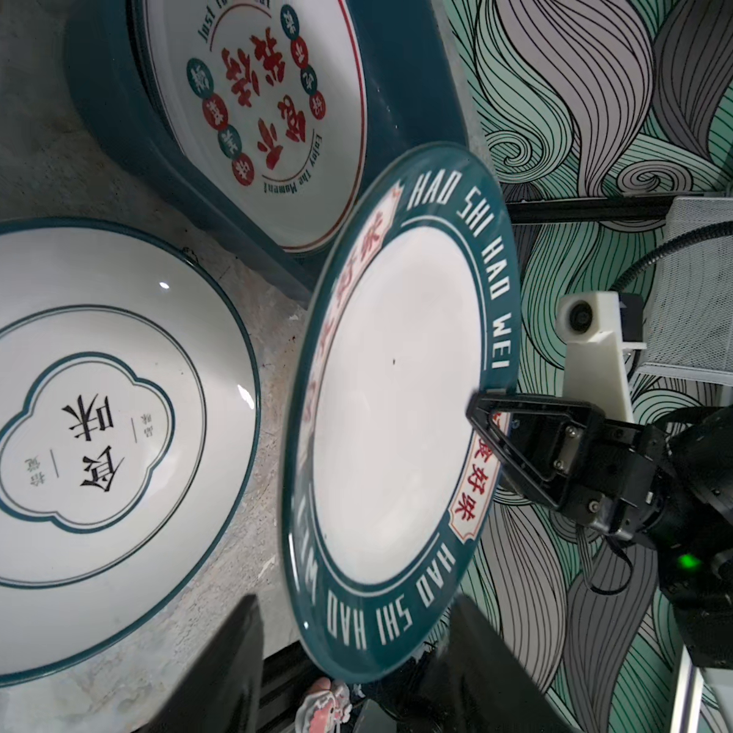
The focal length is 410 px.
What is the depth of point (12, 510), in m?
0.19
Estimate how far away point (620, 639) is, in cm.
69.1
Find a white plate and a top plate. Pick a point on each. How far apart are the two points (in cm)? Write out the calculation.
White plate: pixel (19, 401), depth ≈ 18.2 cm
Top plate: pixel (390, 471), depth ≈ 18.7 cm
Gap in the image plane ≈ 16.7 cm
Depth gap = 18.7 − 18.2 = 0.5 cm
Total distance = √(gap in the image plane² + depth gap²) = √(16.7² + 0.5²) = 16.7 cm
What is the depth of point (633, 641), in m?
0.68
